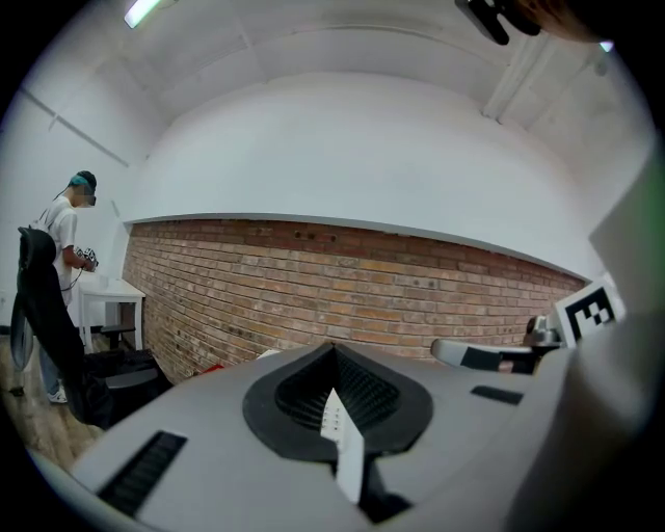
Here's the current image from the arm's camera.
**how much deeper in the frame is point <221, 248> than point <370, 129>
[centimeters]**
roughly 14.4 cm

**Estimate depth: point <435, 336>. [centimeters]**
roughly 68.5 cm

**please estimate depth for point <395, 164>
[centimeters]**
roughly 68.1 cm

